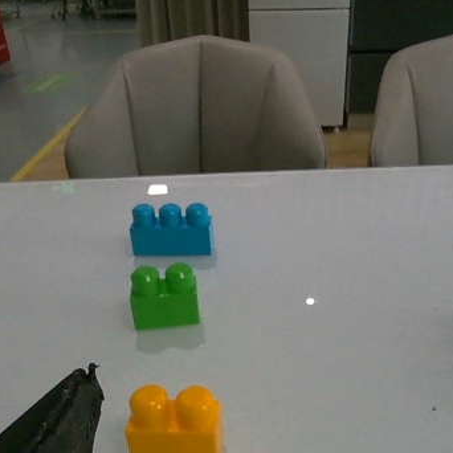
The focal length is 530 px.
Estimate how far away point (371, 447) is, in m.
0.396
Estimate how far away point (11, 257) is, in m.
0.665
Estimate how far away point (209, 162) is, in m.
1.009
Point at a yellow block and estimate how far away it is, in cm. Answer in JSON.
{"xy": [174, 427], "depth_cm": 36.7}
